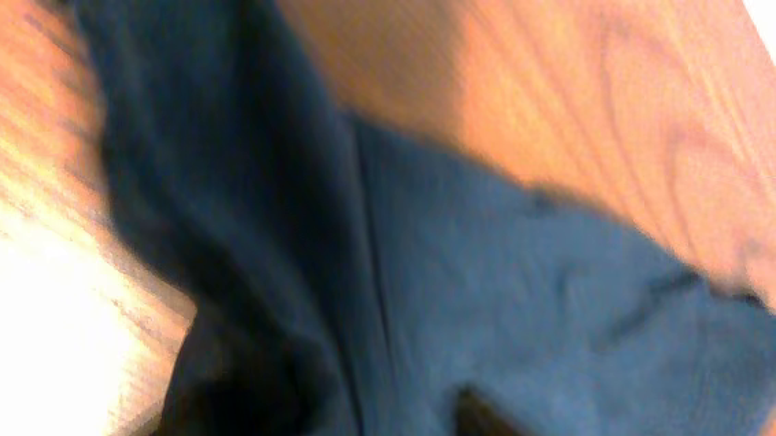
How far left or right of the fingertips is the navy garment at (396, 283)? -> right 2.7 centimeters
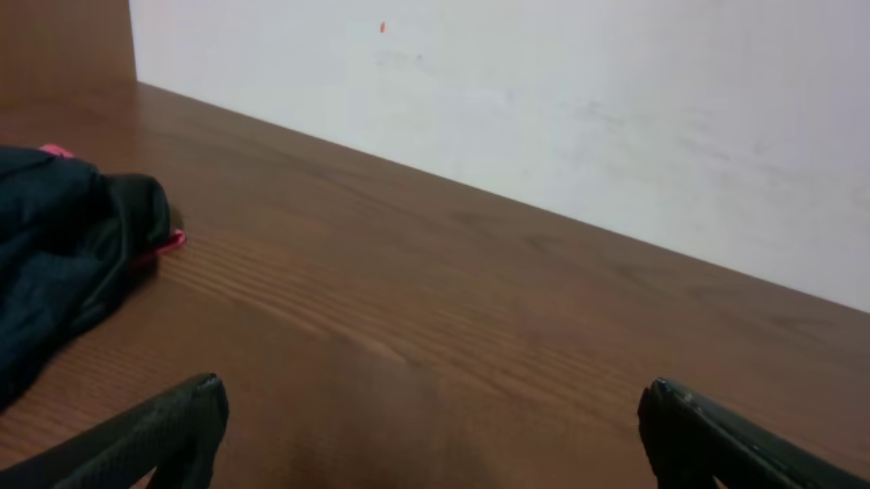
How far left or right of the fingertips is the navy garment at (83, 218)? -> left 24.0 centimeters
